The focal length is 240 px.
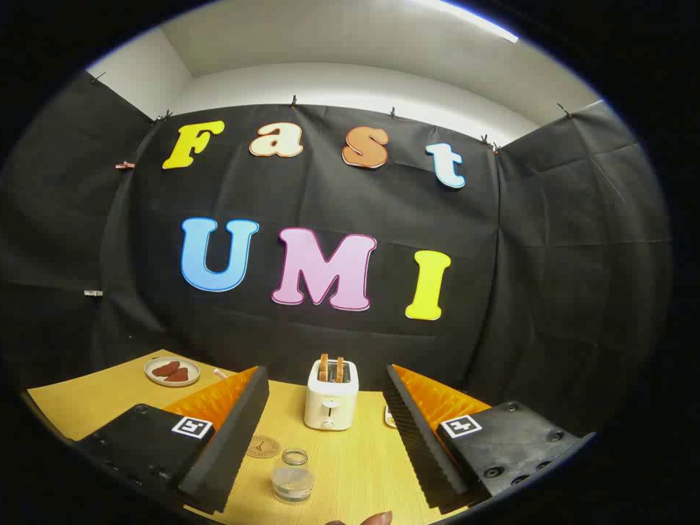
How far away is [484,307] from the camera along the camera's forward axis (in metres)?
0.893

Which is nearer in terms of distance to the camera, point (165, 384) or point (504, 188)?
point (165, 384)

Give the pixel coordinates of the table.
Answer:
(97,408)

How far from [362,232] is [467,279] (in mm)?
483

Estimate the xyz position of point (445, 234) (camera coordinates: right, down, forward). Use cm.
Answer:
(38.9, -13.2, 91.0)

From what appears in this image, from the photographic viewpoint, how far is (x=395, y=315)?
847mm

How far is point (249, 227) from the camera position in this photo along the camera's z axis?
32.36 inches

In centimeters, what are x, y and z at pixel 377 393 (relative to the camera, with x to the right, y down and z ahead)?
(10.0, 49.0, 67.3)

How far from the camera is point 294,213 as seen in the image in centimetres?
84.9

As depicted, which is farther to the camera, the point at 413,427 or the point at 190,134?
the point at 190,134

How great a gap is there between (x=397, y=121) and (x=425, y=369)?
4.222 feet

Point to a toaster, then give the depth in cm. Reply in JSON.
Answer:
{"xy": [331, 394], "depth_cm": 45.3}

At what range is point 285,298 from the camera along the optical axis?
808mm

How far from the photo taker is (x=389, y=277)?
0.860 m

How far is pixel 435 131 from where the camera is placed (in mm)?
983

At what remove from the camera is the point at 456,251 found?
90.5 centimetres

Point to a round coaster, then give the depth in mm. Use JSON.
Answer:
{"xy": [263, 446], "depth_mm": 335}

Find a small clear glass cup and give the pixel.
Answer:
(292, 477)

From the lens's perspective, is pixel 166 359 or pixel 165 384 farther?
pixel 166 359

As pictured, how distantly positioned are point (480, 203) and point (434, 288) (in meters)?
0.503

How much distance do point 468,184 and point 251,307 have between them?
3.591ft
